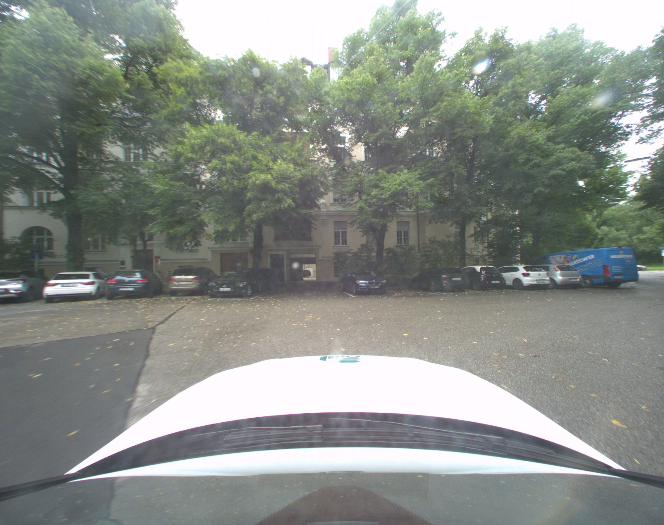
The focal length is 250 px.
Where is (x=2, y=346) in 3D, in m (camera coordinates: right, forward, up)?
(-6.67, 4.97, -1.68)

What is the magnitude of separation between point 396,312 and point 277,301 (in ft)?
17.1

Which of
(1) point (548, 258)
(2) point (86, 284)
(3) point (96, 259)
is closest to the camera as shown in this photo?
(2) point (86, 284)

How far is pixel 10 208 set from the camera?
20.7 meters

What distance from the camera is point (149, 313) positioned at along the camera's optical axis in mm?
8145

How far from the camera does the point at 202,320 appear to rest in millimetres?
6937

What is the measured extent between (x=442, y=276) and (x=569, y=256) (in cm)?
938

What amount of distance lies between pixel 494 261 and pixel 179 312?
21176 mm

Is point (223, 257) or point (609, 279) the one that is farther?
point (223, 257)

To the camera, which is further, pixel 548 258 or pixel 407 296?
pixel 548 258

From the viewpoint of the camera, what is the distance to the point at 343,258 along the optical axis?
1705cm

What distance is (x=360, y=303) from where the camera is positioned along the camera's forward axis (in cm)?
933

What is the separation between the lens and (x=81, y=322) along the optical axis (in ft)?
22.7

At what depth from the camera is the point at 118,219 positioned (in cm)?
1344

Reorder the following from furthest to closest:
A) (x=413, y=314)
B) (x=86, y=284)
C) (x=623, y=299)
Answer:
(x=86, y=284), (x=623, y=299), (x=413, y=314)

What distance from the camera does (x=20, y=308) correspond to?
1020 centimetres

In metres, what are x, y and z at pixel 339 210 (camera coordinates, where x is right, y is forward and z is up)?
(0.26, 23.62, 4.74)

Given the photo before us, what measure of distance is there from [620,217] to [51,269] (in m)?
116

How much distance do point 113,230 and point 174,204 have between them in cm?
449

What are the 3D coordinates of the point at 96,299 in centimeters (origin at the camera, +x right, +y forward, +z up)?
(-1181, 1219, -184)

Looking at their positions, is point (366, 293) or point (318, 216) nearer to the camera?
point (366, 293)

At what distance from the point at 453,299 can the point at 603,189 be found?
33.5 m

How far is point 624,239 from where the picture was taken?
6213cm
